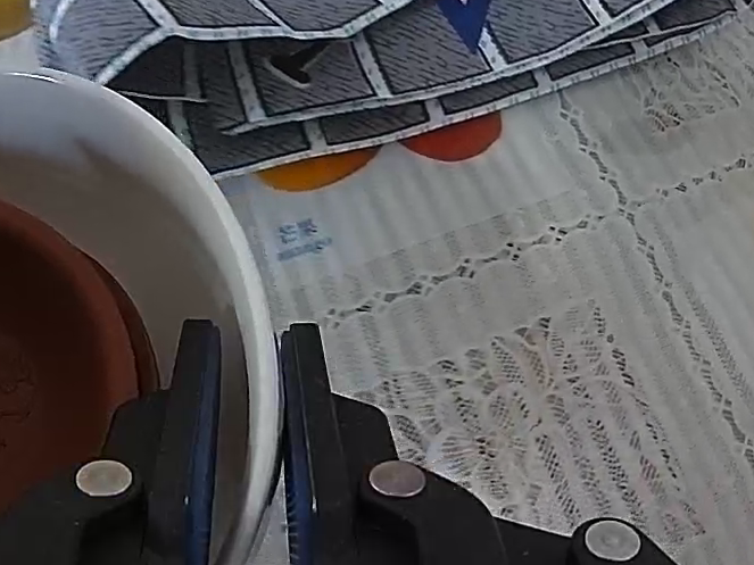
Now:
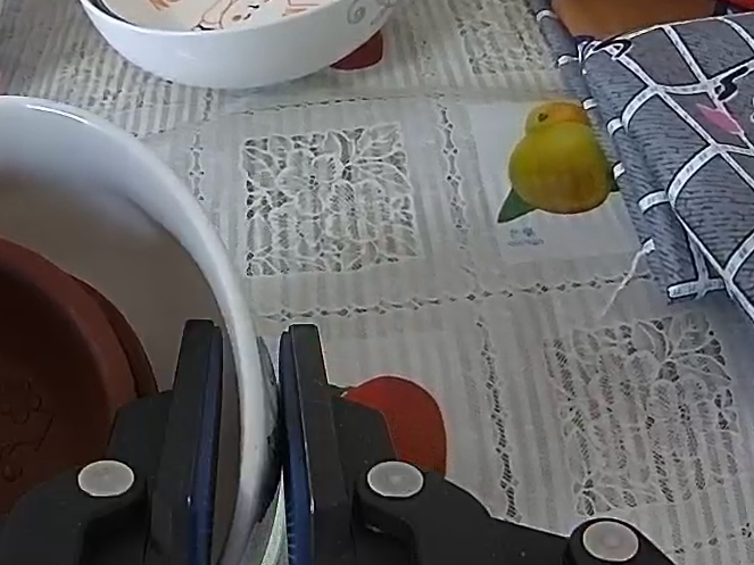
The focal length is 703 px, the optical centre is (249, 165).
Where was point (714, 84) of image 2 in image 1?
out of view
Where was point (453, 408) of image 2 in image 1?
out of view
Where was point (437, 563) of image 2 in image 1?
on the gripper
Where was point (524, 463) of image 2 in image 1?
out of view
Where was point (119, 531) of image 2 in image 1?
on the gripper
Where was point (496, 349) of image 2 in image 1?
out of view
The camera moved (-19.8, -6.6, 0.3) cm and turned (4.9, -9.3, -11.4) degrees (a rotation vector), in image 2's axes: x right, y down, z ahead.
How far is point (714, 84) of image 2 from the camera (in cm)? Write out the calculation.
In image 1: out of view, so can't triangulate
Depth ≈ 28.1 cm
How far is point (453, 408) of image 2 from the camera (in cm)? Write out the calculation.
In image 1: out of view, so can't triangulate
Depth ≈ 25.0 cm
